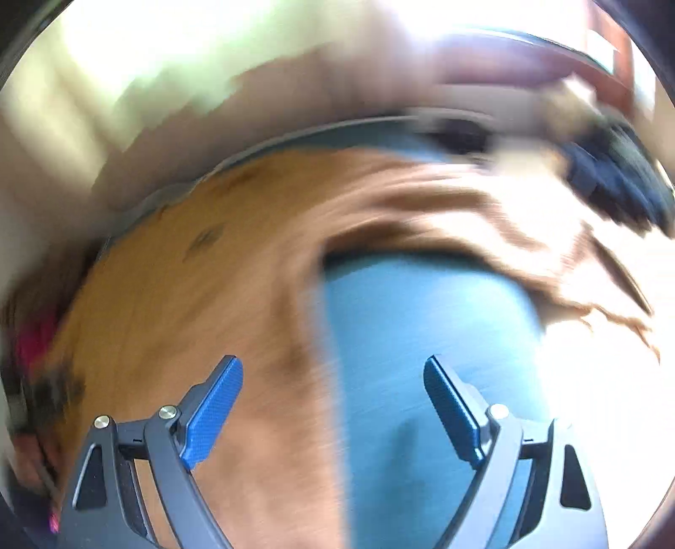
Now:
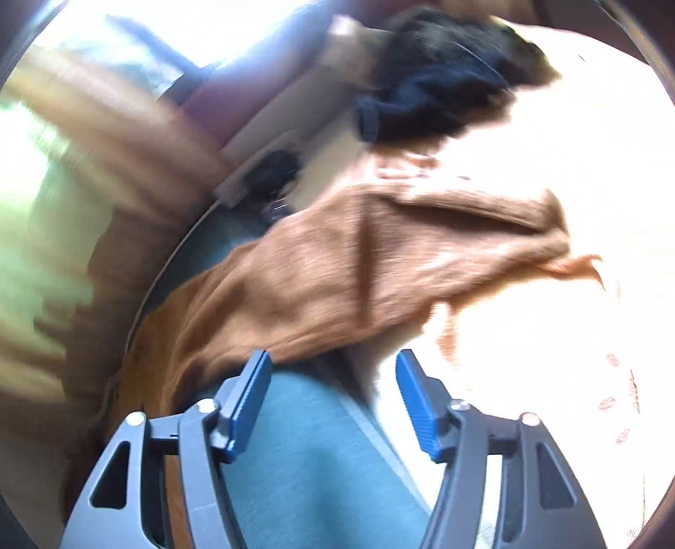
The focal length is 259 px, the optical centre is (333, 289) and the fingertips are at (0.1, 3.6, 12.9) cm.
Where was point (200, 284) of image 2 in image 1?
[405, 165]
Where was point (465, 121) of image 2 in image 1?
[621, 219]
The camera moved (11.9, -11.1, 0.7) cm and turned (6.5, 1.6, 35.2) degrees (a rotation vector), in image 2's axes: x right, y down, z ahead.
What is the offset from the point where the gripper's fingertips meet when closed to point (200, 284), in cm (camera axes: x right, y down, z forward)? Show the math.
In image 1: (405, 165)
Lens distortion: too large to triangulate
Estimated depth ≈ 23.0 cm
Right of the camera ≈ -13.0 cm
Down from the camera ≈ -0.5 cm
From the fingertips = (right, down, depth) - fingertips = (-13.0, -0.5, 23.0) - (0.1, 3.6, 12.9) = (-13.1, -4.1, 10.1) cm
Would the fingertips close on that exact spot? no
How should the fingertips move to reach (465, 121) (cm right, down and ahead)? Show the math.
In image 1: (621, 219)
Lens distortion: too large to triangulate
Estimated depth ≈ 20.0 cm
Right of the camera ≈ 13.5 cm
Down from the camera ≈ -17.3 cm
From the fingertips = (right, down, depth) - fingertips = (13.5, -17.3, 20.0) - (0.1, 3.6, 12.9) = (13.4, -20.9, 7.1) cm
Would the fingertips close on that exact spot? no
